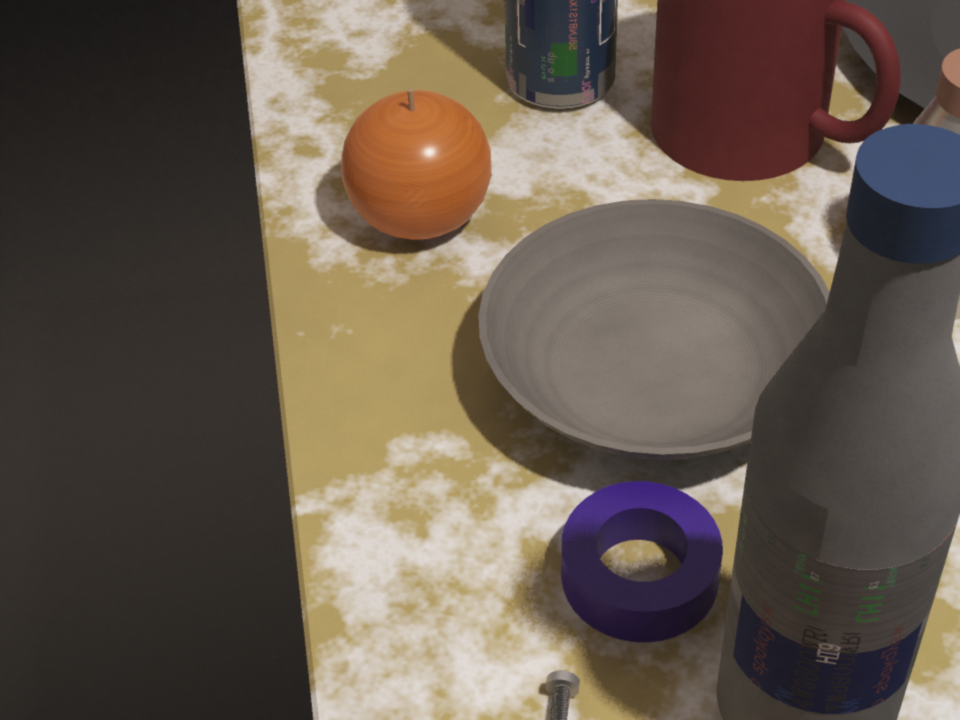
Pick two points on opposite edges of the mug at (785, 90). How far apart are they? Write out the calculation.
Physical size ≈ 11.2 cm
Endpoints: (652, 90), (899, 90)
Size in the image = 899 - 652 = 247 px
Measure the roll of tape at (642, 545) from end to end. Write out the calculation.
Physical size ≈ 5.9 cm
Endpoints: (642, 482), (642, 642)
Size in the image = 642 - 482 = 160 px
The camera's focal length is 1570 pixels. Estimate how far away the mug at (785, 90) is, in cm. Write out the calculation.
Distance from the camera = focal length · physical size / size in the image = 1570 · 11.2 / 247 = 71.2 cm
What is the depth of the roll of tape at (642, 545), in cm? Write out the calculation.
Distance from the camera = focal length · physical size / size in the image = 1570 · 5.9 / 160 = 57.9 cm
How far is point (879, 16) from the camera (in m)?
0.77
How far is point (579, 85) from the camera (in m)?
0.74
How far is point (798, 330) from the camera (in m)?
0.62
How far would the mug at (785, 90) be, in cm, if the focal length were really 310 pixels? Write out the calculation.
Distance from the camera = focal length · physical size / size in the image = 310 · 11.2 / 247 = 14.1 cm
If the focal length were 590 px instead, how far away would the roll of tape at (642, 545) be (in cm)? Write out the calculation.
Distance from the camera = focal length · physical size / size in the image = 590 · 5.9 / 160 = 21.8 cm
